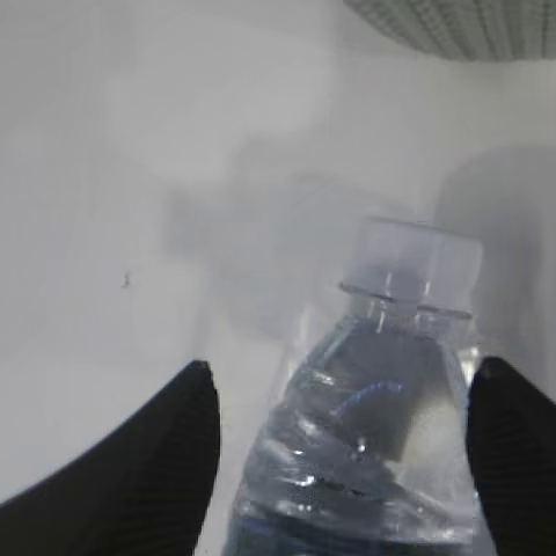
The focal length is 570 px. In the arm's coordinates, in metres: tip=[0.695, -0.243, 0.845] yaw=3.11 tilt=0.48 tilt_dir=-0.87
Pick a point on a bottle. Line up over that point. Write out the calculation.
Bottle: at (390, 433)
Spot straight below the gripper: (387, 333)
Error right in the image ≈ 0.004 m
Error up in the image ≈ -0.024 m
Image right, in the arm's axes = (cos(yaw), sin(yaw)) = (cos(3.11), sin(3.11)) = (-1.000, 0.032)
Image up, in the arm's axes = (-sin(yaw), cos(yaw)) = (-0.032, -1.000)
Move = error right × image right + error up × image up = 0.004 × (-1.000, 0.032) + (-0.024) × (-0.032, -1.000) = (-0.003, 0.024) m
New position = tip + move = (0.695, -0.243) + (-0.003, 0.024) = (0.692, -0.219) m
Length of the move = √((-0.003)² + 0.024²) = 0.024 m
Lined up before the move (within 0.02 m)? 0.024 ≥ 0.02, so no
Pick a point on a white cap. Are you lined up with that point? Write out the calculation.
White cap: at (418, 265)
Spot straight below the gripper: (387, 333)
Error right in the image ≈ 0.007 m
Error up in the image ≈ 0.019 m
Image right, in the arm's axes = (cos(yaw), sin(yaw)) = (cos(3.11), sin(3.11)) = (-1.000, 0.032)
Image up, in the arm's axes = (-sin(yaw), cos(yaw)) = (-0.032, -1.000)
Move = error right × image right + error up × image up = 0.007 × (-1.000, 0.032) + 0.019 × (-0.032, -1.000) = (-0.008, -0.019) m
New position = tip + move = (0.695, -0.243) + (-0.008, -0.019) = (0.687, -0.262) m
Length of the move = √((-0.008)² + (-0.019)²) = 0.021 m
Lined up (within 0.02 m)? 0.021 ≥ 0.02, so no
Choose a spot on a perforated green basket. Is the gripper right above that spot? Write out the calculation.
Perforated green basket: at (477, 39)
Spot straight below the gripper: (387, 333)
Error right in the image ≈ 0.025 m
Error up in the image ≈ 0.077 m
Image right, in the arm's axes = (cos(yaw), sin(yaw)) = (cos(3.11), sin(3.11)) = (-1.000, 0.032)
Image up, in the arm's axes = (-sin(yaw), cos(yaw)) = (-0.032, -1.000)
Move = error right × image right + error up × image up = 0.025 × (-1.000, 0.032) + 0.077 × (-0.032, -1.000) = (-0.027, -0.076) m
New position = tip + move = (0.695, -0.243) + (-0.027, -0.076) = (0.668, -0.319) m
Length of the move = √((-0.027)² + (-0.076)²) = 0.081 m
Lined up (within 0.02 m)? 0.081 ≥ 0.02, so no
